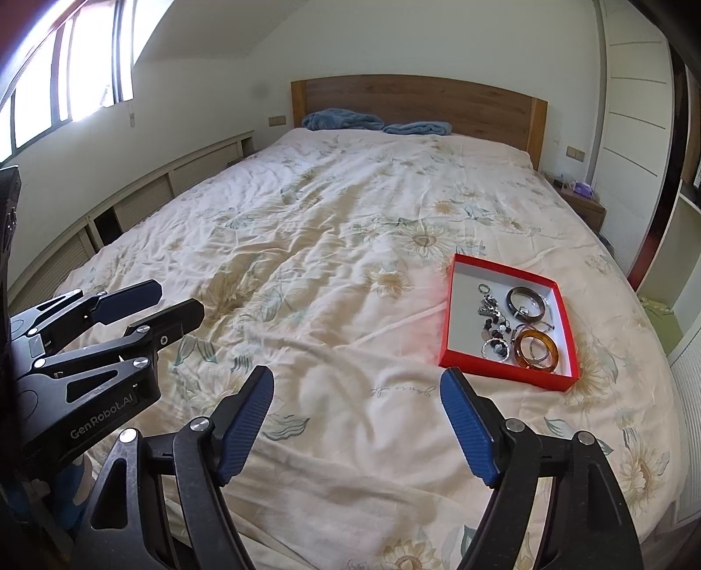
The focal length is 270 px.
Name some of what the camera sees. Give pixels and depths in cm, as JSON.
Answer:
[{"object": "bed", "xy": [307, 228], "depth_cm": 56.8}]

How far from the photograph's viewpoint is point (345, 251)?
0.528 metres

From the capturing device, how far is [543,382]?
278mm

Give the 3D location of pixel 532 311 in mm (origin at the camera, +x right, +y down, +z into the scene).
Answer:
(298, 20, 390)

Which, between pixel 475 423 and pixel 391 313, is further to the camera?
pixel 391 313

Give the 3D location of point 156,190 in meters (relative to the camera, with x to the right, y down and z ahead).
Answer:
(-1.265, -0.687, 1.253)

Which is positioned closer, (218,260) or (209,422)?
(209,422)

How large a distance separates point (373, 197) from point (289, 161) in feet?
2.146

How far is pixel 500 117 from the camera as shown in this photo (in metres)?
1.341

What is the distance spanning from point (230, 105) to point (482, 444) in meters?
2.402

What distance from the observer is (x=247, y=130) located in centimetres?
186.8

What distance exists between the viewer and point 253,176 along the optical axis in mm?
1003

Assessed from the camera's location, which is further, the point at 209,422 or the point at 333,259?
the point at 333,259

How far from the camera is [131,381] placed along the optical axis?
0.070 m

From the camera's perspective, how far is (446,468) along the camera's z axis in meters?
0.216

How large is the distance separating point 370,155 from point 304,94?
3.787 ft

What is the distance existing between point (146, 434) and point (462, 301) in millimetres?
492

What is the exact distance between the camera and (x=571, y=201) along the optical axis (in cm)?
126.6
